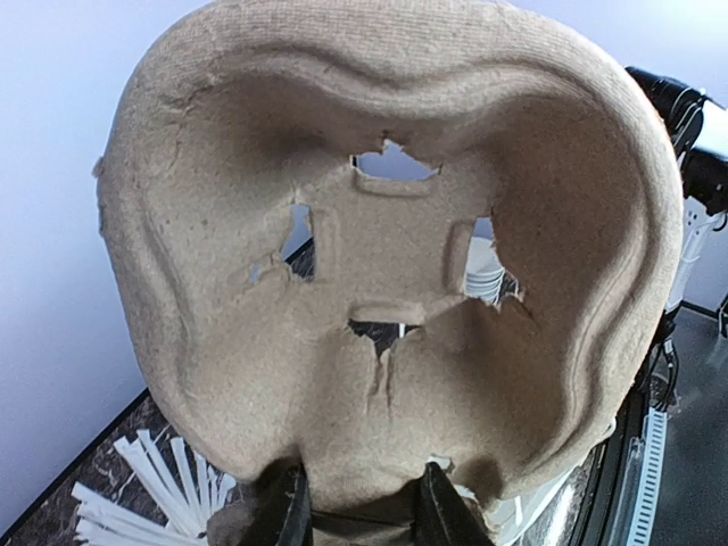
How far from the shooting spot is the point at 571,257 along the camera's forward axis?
0.216 feet

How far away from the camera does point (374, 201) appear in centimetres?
9.4

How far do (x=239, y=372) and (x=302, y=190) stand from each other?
46mm

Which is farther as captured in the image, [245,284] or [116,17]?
[116,17]

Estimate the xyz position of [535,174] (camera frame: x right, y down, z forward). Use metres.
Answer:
(0.036, -0.020, 0.070)

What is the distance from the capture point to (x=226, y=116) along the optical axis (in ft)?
0.202

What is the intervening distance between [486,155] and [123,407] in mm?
742

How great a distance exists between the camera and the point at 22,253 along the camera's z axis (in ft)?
1.293

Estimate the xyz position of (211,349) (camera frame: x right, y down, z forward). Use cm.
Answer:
(-3.1, 1.6, 7.9)

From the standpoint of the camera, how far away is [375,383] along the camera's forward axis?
0.313 feet

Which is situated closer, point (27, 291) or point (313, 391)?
point (313, 391)

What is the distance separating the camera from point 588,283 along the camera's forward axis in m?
0.061

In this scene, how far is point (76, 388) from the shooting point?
51.1 cm

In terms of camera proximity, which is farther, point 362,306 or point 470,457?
point 362,306

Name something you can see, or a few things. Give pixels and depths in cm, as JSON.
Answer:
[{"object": "carrier", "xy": [387, 250], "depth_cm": 10.1}]

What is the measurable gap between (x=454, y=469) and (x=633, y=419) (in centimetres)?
63.6

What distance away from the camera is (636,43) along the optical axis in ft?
1.635
